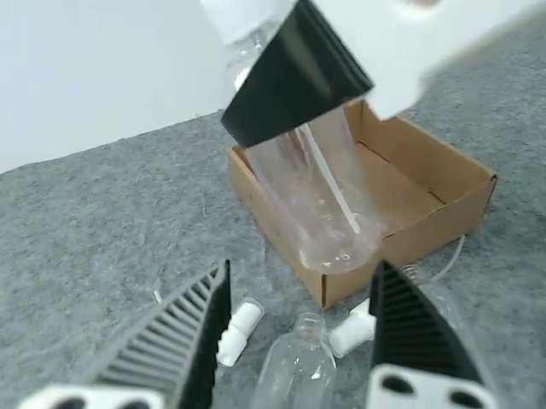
The depth of the surface at <380, 325> is 93 mm.
Comparing the uncapped bottle @ <294, 375> and the surface at <169, 192>, the more distant object is the surface at <169, 192>.
The surface at <96, 327> sits 256 mm from the camera.
